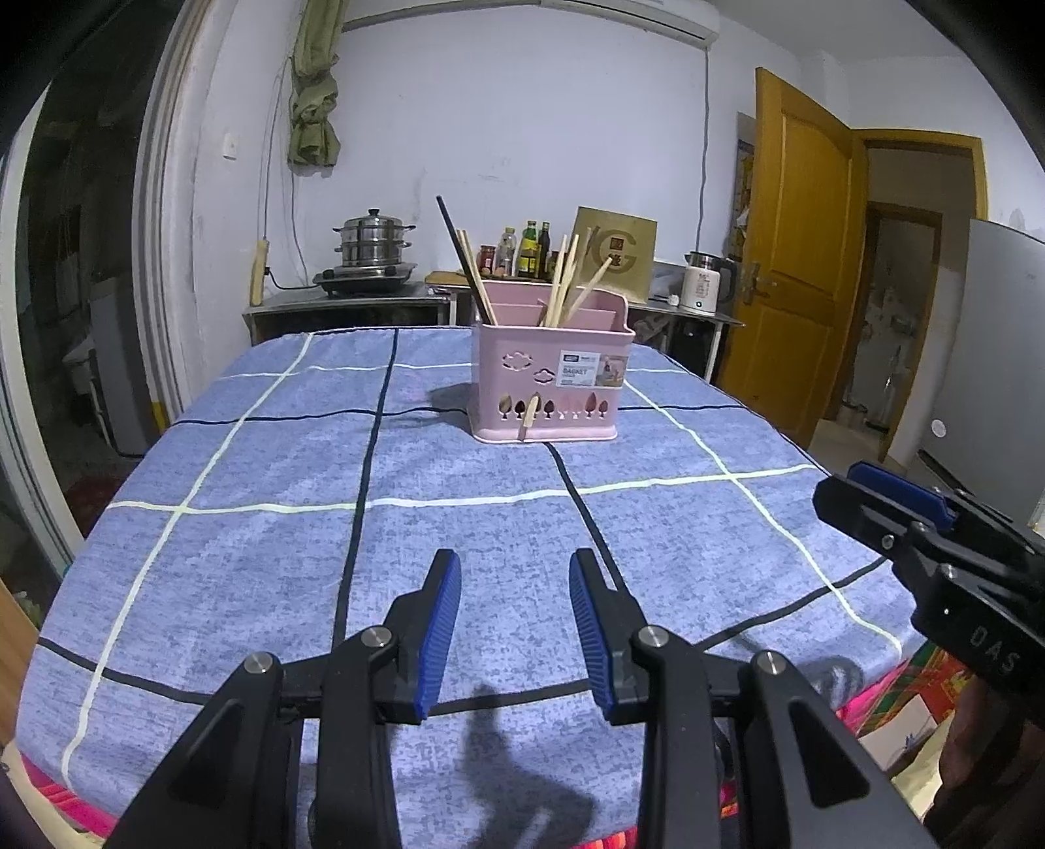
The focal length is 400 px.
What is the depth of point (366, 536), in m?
0.248
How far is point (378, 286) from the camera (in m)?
1.191
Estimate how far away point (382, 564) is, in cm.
22.9
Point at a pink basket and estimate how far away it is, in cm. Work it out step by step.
Location: (575, 366)
Endpoints: (472, 361), (625, 368)
Apparent size = sqrt((625 - 472)^2 + (368 - 361)^2) = 153 px
Actual size ≈ 14.4 cm
Depth = focal length * actual size / apparent size = 400 * 14.4 / 153 = 37.6 cm
